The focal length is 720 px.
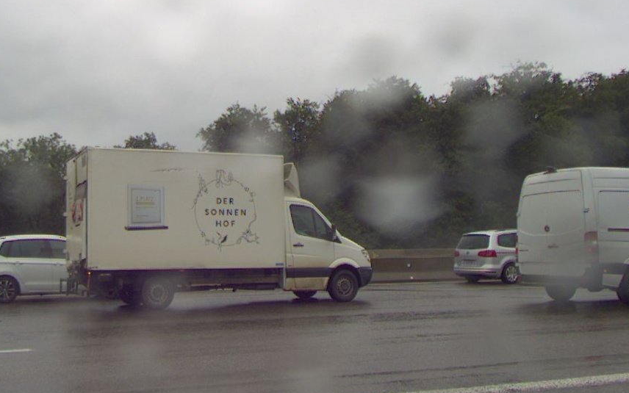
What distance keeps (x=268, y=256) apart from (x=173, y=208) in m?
2.48

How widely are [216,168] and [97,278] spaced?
3.24 meters

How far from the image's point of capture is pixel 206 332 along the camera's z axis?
14636 mm

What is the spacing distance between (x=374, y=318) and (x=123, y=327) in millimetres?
5586

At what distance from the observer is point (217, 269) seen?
15359 millimetres

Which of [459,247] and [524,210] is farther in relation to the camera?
[459,247]

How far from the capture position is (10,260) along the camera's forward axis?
16.2m

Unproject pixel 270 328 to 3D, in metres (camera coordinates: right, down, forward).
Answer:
(-0.97, 2.68, 15.33)

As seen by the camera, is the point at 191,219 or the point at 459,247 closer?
the point at 191,219

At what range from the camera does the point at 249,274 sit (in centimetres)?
1592

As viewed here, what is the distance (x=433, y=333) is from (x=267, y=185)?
6.81 metres

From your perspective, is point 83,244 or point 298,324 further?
point 298,324

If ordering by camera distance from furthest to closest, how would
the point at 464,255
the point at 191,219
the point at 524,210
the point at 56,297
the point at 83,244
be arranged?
the point at 464,255 → the point at 56,297 → the point at 524,210 → the point at 191,219 → the point at 83,244

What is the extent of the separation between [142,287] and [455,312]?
6090mm

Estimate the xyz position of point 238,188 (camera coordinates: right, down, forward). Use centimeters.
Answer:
(-161, -16, 1504)

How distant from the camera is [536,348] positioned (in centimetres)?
1520

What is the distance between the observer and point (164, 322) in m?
14.2

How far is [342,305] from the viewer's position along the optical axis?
53.5 feet

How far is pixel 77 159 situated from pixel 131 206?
4.59 feet

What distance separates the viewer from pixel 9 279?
16216 millimetres

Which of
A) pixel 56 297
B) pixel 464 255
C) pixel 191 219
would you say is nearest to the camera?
pixel 191 219

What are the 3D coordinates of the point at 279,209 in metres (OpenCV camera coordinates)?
(-0.80, 0.27, 15.77)

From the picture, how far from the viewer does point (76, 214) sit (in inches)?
523
